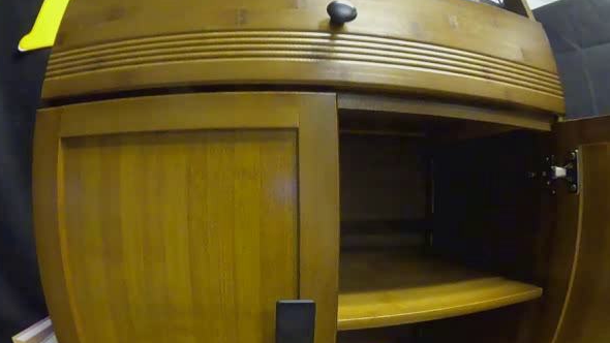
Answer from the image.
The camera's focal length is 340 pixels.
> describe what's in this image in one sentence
A brown wooden cabinet with a drawer on top, its left door closed and its right door open, showing an empty-looking shelf inside.
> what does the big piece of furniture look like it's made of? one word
Wood
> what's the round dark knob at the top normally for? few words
pulling the drawer open
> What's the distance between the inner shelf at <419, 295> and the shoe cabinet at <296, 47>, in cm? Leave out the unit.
31.7
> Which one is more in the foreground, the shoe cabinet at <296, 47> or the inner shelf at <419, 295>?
shoe cabinet
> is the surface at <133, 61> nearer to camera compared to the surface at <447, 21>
Yes
